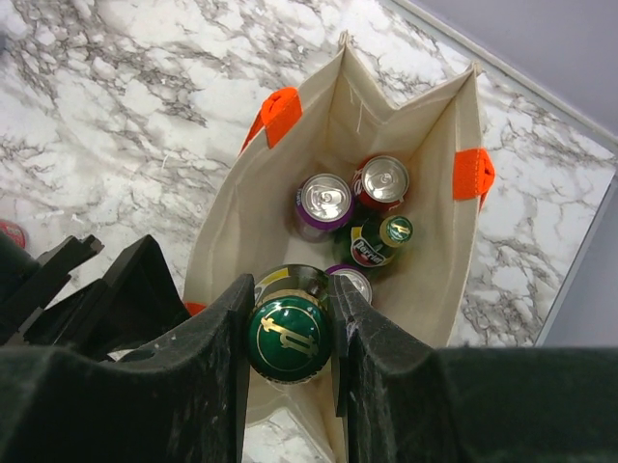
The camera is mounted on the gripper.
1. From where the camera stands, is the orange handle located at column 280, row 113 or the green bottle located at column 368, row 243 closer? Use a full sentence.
Looking at the orange handle located at column 280, row 113 and the green bottle located at column 368, row 243, the camera sits closer to the orange handle.
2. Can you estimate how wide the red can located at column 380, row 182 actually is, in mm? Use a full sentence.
In reality, the red can located at column 380, row 182 is 61mm wide.
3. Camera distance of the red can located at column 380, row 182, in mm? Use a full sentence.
Seen from the camera, the red can located at column 380, row 182 lies at a depth of 424mm.
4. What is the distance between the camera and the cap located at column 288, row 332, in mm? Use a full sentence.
The depth of the cap located at column 288, row 332 is 112mm.
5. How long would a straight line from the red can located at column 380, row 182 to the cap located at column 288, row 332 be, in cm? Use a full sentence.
A string stretched from the red can located at column 380, row 182 to the cap located at column 288, row 332 would measure 33.4cm.
